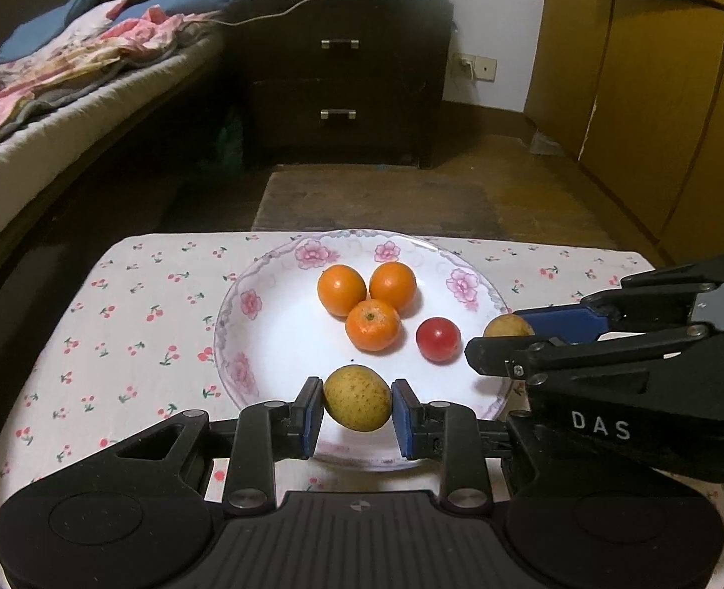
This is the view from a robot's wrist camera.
Which one is more in the foreground, the point at (234, 368) or the point at (609, 173)? Tell me briefly. The nearer one is the point at (234, 368).
How far away does the point at (672, 196) sit from the point where this was shot? Tell me briefly. Estimated at 60.0 cm.
Kindly provide the distance between the point at (672, 196) and the point at (127, 173). Tell me briefly. Straight line: 102.7 cm.
From the camera, how far is the point at (127, 173)? Tell me briefly. It's 40.9 cm away.
Distance from the point at (234, 368) to the point at (621, 459)? Tell me briefly. 18.6 cm
Out of the point at (283, 192) and the point at (621, 459), which one is the farther away? Tell me briefly. Probably the point at (283, 192).
